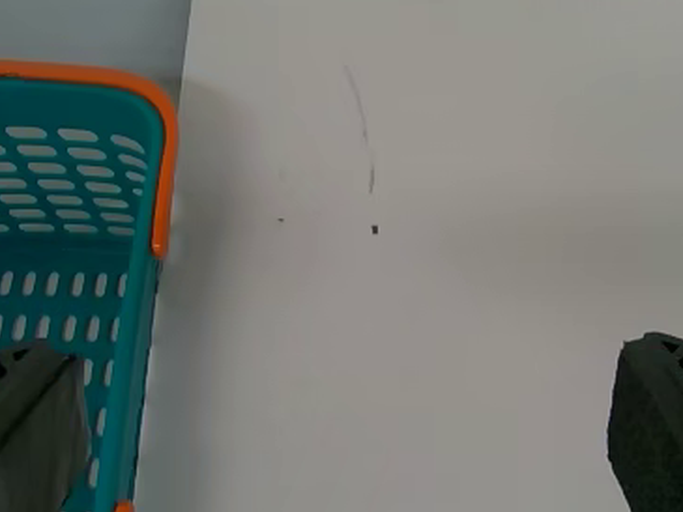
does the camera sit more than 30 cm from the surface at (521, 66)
Yes.

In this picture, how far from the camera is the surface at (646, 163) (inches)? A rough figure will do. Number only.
19

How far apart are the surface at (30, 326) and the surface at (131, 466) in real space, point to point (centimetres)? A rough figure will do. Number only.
25

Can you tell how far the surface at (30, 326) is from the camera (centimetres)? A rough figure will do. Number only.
58

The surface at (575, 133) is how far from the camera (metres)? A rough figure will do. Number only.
0.48

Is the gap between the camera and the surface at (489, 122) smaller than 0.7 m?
Yes.

